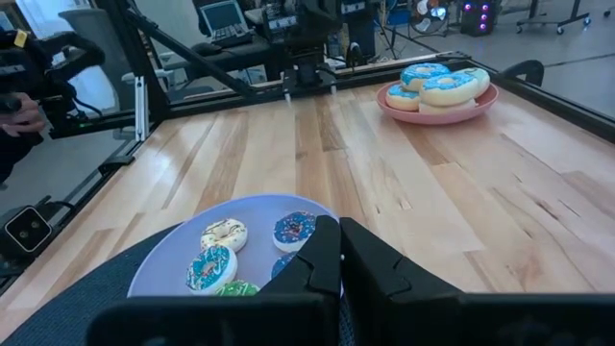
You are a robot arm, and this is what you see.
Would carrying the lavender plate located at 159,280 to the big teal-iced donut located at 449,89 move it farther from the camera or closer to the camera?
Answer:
farther
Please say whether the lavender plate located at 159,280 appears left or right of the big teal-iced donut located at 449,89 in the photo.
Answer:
left
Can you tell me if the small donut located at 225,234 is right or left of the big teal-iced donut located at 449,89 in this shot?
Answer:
left
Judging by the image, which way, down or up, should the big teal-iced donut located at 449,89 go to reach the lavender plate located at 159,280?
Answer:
down
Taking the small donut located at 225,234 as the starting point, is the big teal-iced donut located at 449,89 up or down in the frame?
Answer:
up
